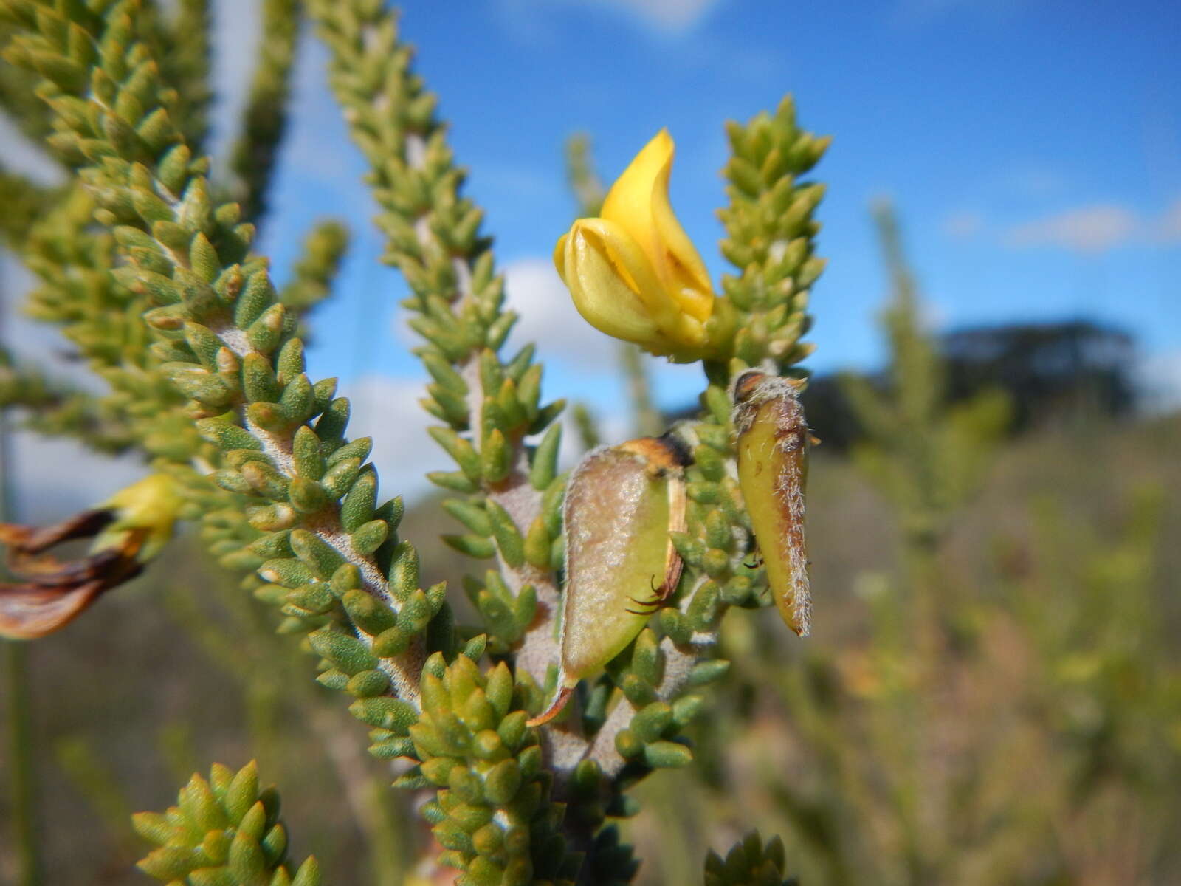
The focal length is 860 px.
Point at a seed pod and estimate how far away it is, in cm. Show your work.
Pixel: (618, 551)
Edges: (549, 718), (651, 437)
Apparent size = √((651 - 549)² + (718 - 437)²) = 299 px
Real size ≈ 1.2 cm
Depth = focal length · real size / apparent size = 860 · 1.2 / 299 = 3.5 cm
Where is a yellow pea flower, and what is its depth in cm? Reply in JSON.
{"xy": [639, 263], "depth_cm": 3.6}
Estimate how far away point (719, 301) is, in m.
0.039
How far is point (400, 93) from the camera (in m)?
0.052
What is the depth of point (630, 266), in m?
0.036
